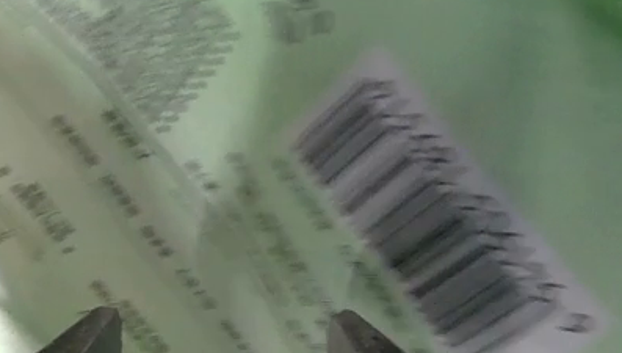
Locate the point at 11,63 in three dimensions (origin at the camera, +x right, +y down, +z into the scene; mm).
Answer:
(-85, -32, 187)

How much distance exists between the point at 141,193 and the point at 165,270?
0.073 ft

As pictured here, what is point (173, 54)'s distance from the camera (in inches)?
6.68

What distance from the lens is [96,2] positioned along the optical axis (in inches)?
6.81

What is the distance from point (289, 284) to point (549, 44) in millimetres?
78

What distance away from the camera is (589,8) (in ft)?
0.46

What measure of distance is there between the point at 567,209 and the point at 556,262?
11mm

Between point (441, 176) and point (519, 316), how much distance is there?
1.28 inches

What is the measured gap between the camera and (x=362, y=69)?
144 millimetres

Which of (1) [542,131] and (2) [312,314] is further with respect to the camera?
(2) [312,314]

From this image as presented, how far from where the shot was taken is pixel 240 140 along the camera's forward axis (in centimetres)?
16.5

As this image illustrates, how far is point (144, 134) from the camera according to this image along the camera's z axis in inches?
7.08

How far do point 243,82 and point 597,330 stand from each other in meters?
0.09

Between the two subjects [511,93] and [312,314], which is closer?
[511,93]

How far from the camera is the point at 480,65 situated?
0.14 metres

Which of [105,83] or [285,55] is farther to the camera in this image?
[105,83]

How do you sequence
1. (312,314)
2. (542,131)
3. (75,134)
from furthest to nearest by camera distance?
(75,134) > (312,314) > (542,131)

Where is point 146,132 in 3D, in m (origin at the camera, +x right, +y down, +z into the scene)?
(-0.044, -0.012, 0.179)

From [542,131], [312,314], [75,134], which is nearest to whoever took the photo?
[542,131]

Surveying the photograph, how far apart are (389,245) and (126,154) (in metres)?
0.08

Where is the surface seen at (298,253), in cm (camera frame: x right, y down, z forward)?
(-0.3, 1.8, 16.3)

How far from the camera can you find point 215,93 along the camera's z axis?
0.17 metres

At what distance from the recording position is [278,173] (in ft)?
0.53
